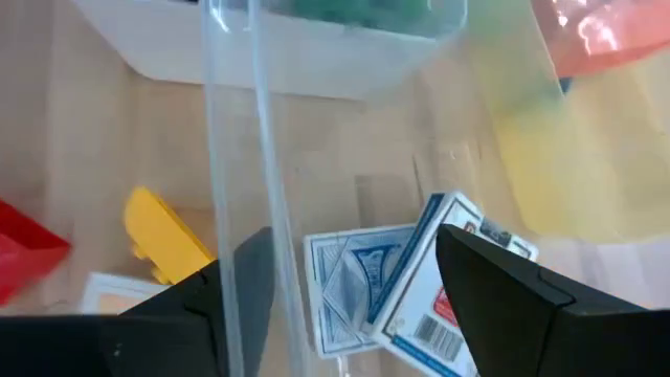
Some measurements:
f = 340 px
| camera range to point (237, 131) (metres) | 0.215 |
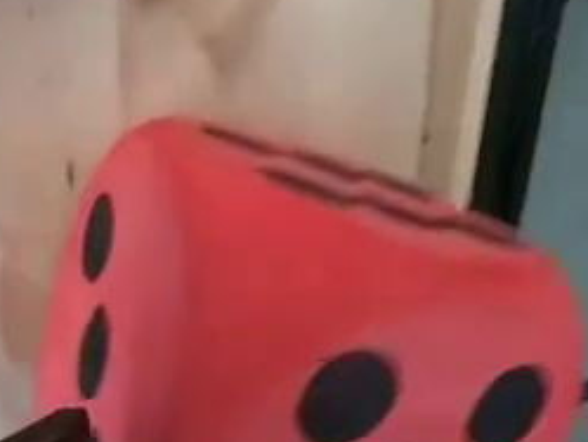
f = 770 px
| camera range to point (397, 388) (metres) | 0.109 |
